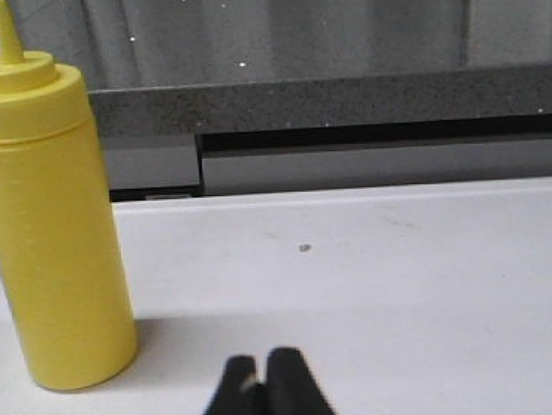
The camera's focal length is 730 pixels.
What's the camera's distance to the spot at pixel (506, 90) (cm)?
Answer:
55.1
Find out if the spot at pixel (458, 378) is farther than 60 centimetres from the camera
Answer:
No.
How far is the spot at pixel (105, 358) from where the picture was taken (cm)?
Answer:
38.9
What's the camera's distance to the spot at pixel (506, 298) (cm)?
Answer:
44.9
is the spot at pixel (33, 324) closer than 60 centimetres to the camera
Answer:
Yes.
